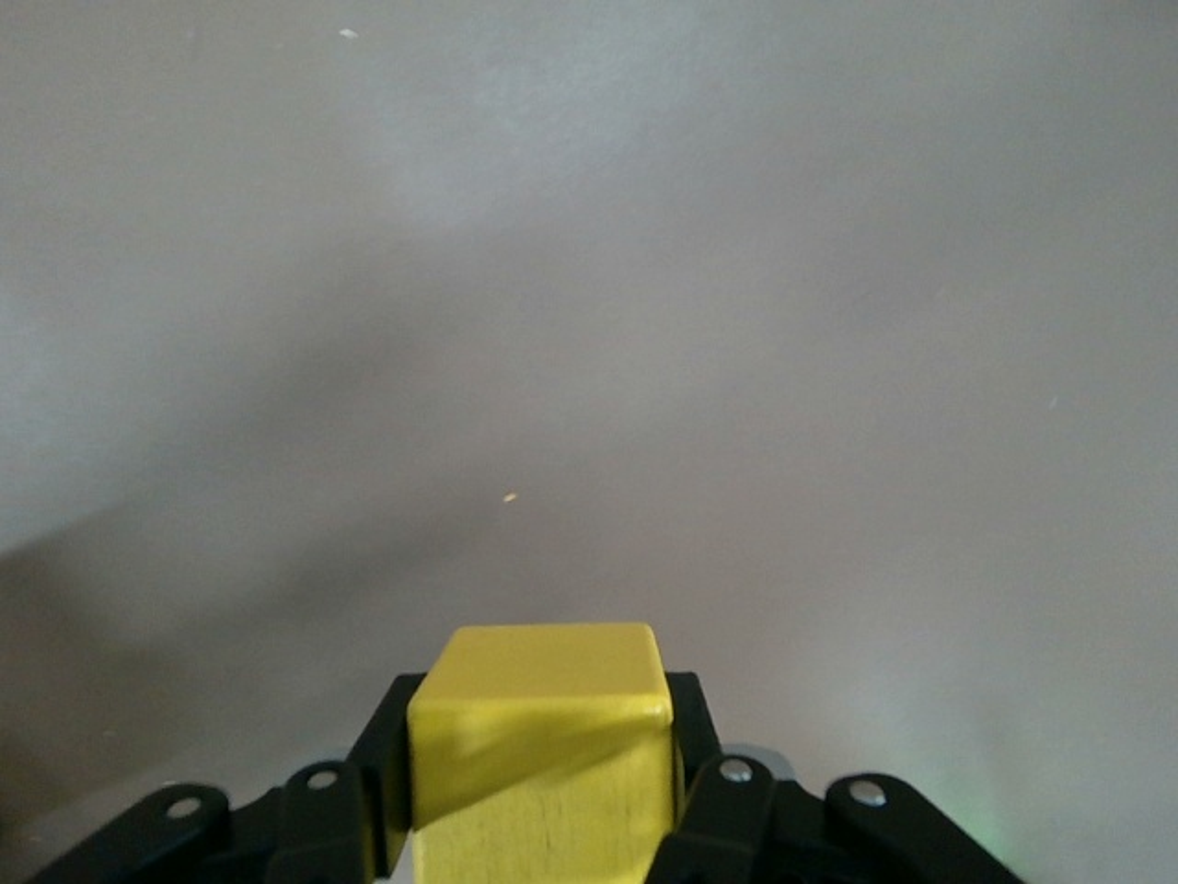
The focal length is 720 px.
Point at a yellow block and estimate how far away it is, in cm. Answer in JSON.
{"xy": [538, 737], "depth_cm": 12.3}
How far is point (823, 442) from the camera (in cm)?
47.8
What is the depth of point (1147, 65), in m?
0.426
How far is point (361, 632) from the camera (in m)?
0.472
